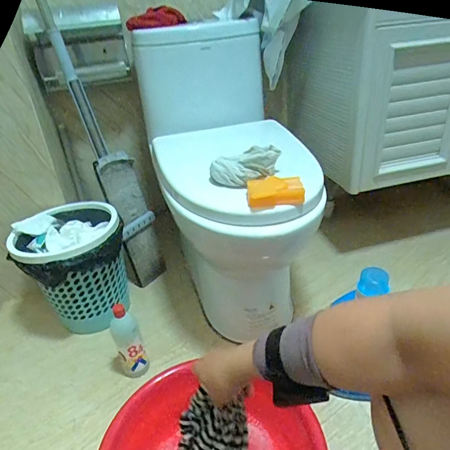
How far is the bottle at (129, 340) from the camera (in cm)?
84.8
